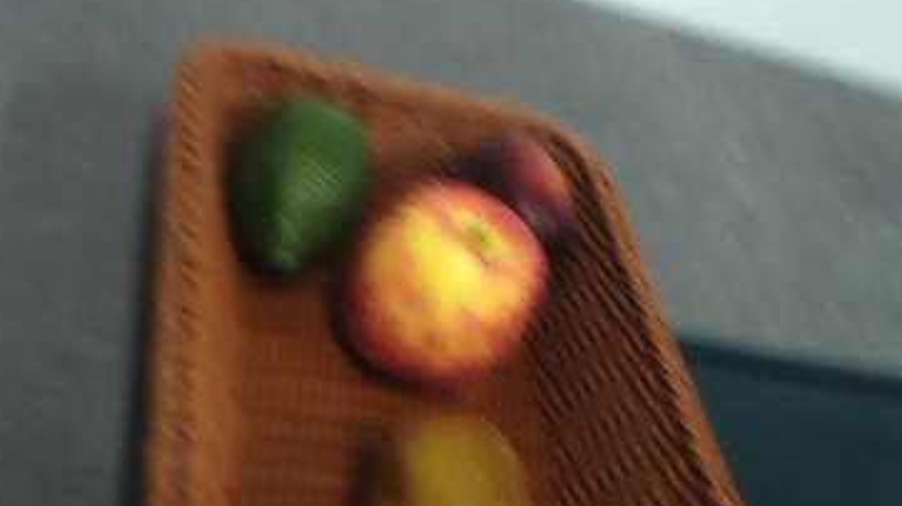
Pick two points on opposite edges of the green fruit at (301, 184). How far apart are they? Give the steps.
Real size ≈ 5.2 cm
Edge pixels: (230, 184), (367, 184)
Size in the image = 367 − 230 = 137 px
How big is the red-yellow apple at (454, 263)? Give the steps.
Real size ≈ 7.6 cm
Edge pixels: (399, 375), (489, 195)
Size in the image = √((489 − 399)² + (375 − 195)²) = 201 px
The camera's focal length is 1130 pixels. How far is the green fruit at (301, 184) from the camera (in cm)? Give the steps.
Distance = focal length × real size ÷ size in the image = 1130 × 5.2 ÷ 137 = 42.9 cm
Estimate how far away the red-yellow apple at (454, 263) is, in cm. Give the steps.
Distance = focal length × real size ÷ size in the image = 1130 × 7.6 ÷ 201 = 42.7 cm
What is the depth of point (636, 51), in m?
0.77
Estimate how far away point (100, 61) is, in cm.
53.0
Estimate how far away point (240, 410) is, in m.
0.40
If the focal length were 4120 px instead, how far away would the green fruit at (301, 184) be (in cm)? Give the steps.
Distance = focal length × real size ÷ size in the image = 4120 × 5.2 ÷ 137 = 156.4 cm
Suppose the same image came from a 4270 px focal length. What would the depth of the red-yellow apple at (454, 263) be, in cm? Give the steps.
Distance = focal length × real size ÷ size in the image = 4270 × 7.6 ÷ 201 = 161.5 cm
